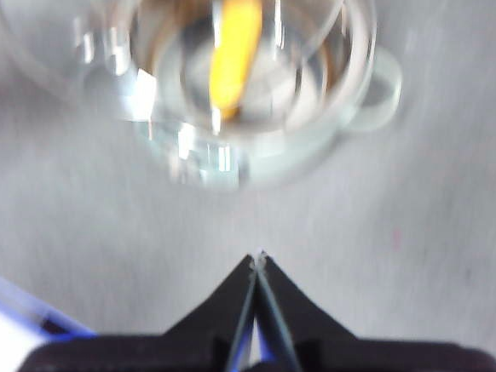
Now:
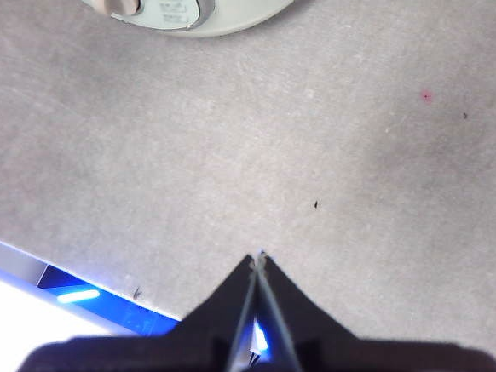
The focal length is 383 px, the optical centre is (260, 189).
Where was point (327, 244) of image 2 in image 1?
hidden
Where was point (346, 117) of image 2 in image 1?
[333, 243]
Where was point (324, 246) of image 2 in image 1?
hidden
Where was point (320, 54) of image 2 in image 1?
[318, 193]
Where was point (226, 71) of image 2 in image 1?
[246, 199]
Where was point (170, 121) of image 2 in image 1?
[199, 232]
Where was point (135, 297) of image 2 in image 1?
hidden
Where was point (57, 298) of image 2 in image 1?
hidden
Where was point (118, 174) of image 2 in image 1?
[154, 270]
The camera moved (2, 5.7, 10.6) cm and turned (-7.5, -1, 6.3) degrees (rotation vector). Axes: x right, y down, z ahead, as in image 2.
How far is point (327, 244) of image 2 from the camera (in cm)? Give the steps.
Match in image 1: hidden, so can't triangulate
Depth by eye ~ 32.3 cm
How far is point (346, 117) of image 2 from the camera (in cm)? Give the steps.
Match in image 1: (333, 243)
Lens distortion: small
Without the rotation = (333, 243) rotated by (7.5, 1, -6.3) degrees = (342, 184)
Disparity in y = 184 - 117 = 67 px
Pixels from centre = 184 - 189 = -5 px
Depth = (focal length * move down - pixels from centre * move ahead) / disparity = (383 * 5.7 - (-5) * 10.6) / 67 = (2183.1 - (-53)) / 67 = 2236.1 / 67 = 33.4 cm
